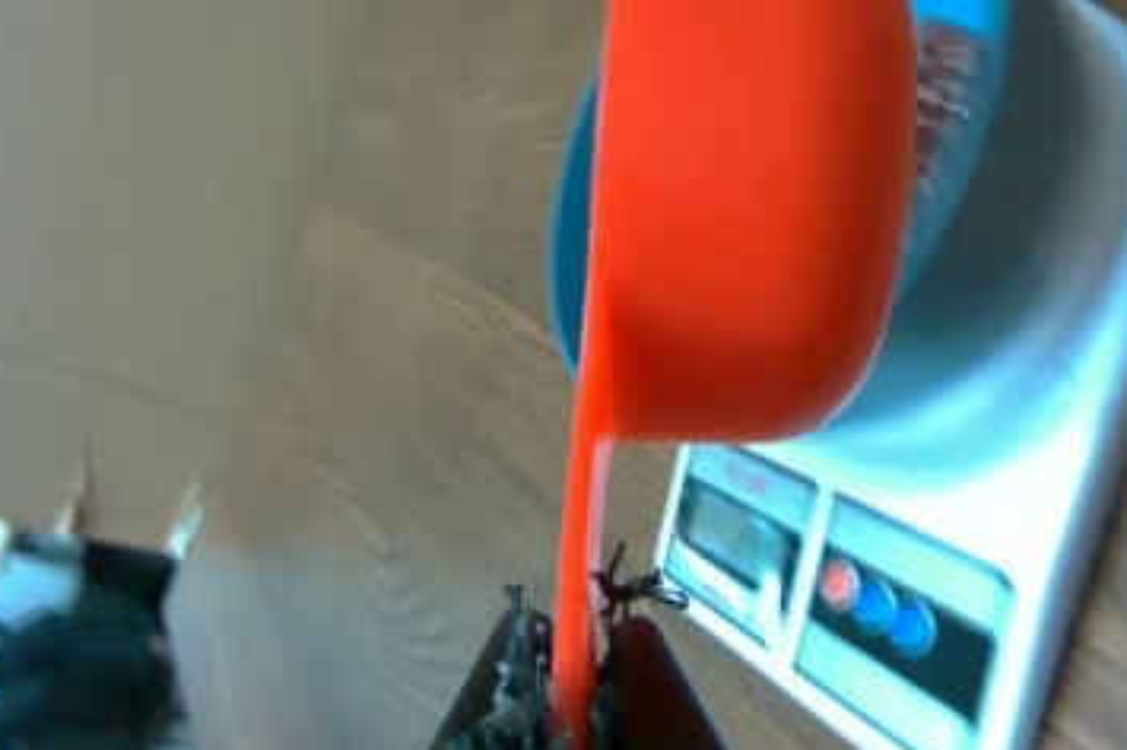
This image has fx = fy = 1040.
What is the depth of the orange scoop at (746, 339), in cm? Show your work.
Actual span ≈ 2.7 cm
Opposite edges: (586, 325), (870, 350)
Span in pixels = √((870 - 586)² + (350 - 325)²) = 285 px
Distance = focal length × actual span / span in pixels = 1040 × 2.7 / 285 = 9.9 cm
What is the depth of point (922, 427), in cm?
27.5
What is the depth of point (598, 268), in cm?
9.3
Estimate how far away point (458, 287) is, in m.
0.64
